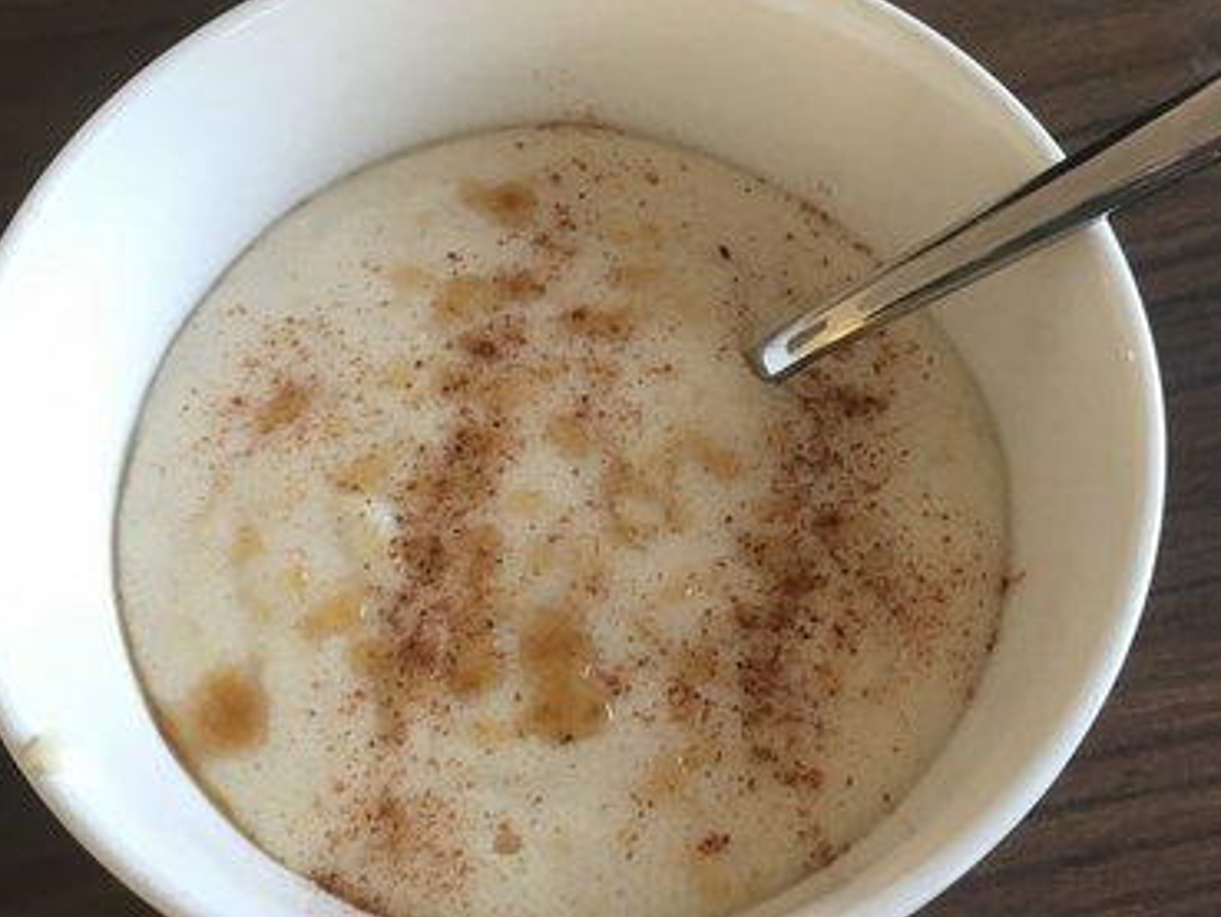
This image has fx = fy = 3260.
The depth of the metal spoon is 40.2 cm.
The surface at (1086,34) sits 49.9 cm from the camera.
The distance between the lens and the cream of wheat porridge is 43.2 cm.
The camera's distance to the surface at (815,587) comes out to 43.0 cm.
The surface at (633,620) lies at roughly 42.6 cm from the camera.
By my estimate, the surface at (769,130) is 46.0 cm from the camera.
